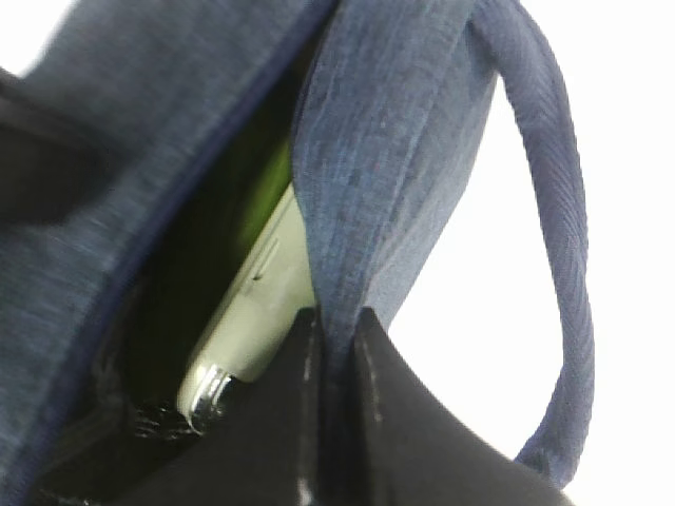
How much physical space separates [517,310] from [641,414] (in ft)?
0.29

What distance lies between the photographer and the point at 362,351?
96mm

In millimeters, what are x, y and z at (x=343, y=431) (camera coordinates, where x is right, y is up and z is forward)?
(1, -39, 103)

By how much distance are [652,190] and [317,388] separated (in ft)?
0.94

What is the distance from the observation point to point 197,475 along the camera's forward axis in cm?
6.1

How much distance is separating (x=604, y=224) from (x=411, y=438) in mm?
275

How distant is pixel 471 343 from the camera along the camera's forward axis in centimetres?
30.2

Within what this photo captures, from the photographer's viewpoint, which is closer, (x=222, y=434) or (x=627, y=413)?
(x=222, y=434)

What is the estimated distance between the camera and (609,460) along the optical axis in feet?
0.96

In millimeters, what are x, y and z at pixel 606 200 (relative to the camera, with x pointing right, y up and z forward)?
(155, 19, 303)

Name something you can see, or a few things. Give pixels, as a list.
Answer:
- pale sage-green snap lid [258, 306]
- cucumber [248, 216]
- navy loop handle [559, 242]

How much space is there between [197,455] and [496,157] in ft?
0.91

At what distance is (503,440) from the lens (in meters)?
0.30

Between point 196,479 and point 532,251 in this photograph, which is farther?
point 532,251

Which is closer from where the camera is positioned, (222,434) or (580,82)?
(222,434)

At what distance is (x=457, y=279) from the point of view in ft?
1.00

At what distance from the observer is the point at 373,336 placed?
0.10m

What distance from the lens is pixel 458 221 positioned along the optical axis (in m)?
0.31
